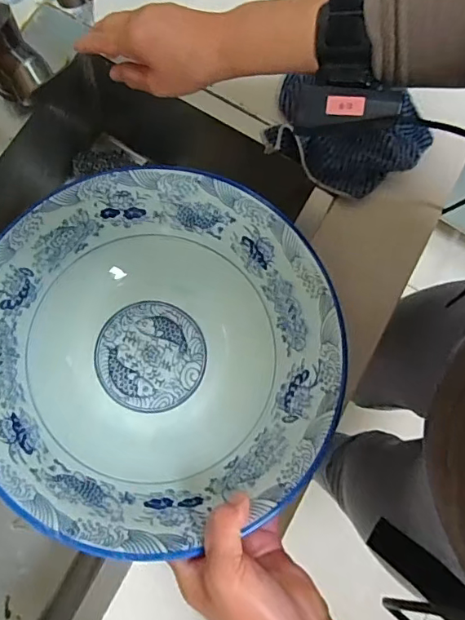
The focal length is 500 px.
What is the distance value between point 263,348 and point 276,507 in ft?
0.459

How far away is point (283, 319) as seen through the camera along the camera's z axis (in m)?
0.446

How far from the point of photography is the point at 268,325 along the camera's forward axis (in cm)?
46.0

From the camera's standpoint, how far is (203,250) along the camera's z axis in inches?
18.77

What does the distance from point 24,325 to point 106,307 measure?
7.9 centimetres

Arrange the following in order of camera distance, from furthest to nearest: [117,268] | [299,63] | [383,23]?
[117,268], [299,63], [383,23]

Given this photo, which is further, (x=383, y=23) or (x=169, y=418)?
(x=169, y=418)

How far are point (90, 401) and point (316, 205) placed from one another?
30.6 centimetres

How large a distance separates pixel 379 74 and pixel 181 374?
0.957 ft

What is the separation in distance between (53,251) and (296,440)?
26.1 cm

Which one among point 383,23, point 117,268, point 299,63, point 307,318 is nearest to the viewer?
point 383,23

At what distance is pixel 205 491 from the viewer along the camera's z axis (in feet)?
1.287

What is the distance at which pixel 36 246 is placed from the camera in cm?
42.7

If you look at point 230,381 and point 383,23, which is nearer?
point 383,23

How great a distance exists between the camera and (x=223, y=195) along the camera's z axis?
1.461ft

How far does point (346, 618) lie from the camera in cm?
121.9

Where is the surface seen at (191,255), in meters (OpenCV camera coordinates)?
(-0.043, -0.056, 0.479)

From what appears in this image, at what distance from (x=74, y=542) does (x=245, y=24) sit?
377 millimetres

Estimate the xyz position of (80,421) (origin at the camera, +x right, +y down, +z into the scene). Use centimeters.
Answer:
(-13.4, 9.2, 43.2)

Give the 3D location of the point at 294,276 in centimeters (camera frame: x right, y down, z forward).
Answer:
(4.9, -3.3, 43.3)

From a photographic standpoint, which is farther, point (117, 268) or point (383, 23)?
point (117, 268)

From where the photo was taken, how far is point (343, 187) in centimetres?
53.7

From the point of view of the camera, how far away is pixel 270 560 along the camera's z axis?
37.1 centimetres
